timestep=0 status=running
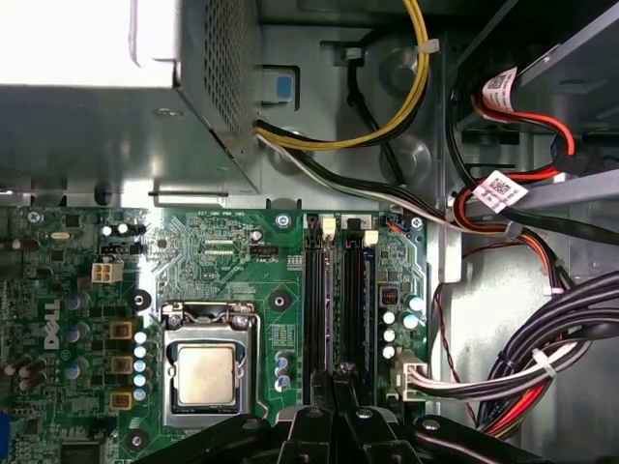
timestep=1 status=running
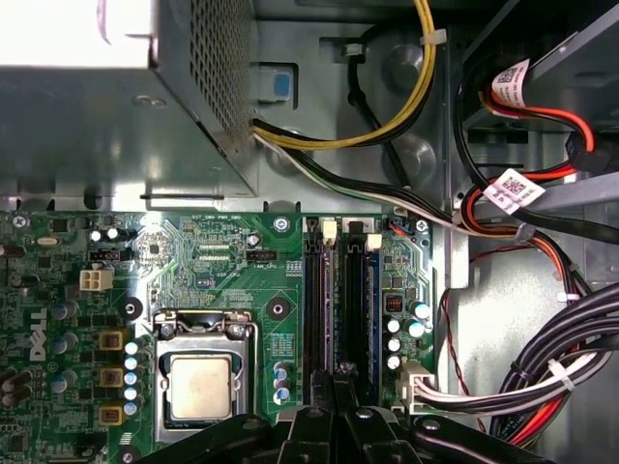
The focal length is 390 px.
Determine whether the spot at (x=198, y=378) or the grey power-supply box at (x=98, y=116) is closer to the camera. The grey power-supply box at (x=98, y=116).
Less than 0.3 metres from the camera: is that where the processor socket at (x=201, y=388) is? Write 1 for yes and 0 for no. 1
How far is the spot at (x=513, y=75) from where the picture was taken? 0.143 metres.
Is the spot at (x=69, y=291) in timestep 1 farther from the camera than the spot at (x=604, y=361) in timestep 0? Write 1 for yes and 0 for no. 0
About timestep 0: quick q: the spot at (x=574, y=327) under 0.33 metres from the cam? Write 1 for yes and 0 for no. 1
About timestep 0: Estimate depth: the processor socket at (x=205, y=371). 0.199 metres.
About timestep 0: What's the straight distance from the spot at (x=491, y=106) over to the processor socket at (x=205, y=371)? 0.185 metres.
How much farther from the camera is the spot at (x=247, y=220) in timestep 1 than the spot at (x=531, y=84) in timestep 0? 0.047 metres.
